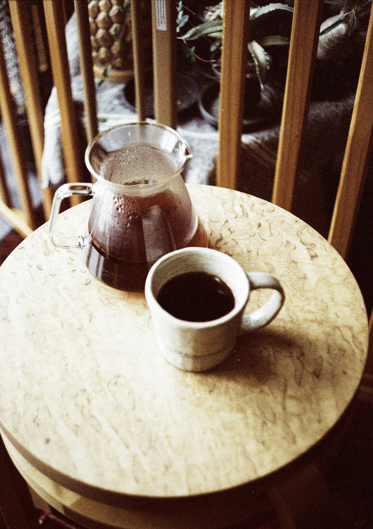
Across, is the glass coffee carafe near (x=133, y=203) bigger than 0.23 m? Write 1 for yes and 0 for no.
0
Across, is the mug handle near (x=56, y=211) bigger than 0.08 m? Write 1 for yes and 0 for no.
0
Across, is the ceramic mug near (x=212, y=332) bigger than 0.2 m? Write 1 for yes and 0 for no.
0
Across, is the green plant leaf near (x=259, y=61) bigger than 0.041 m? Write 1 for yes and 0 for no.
0
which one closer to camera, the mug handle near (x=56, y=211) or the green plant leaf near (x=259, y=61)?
mug handle
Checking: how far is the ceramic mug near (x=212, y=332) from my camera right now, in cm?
59.5
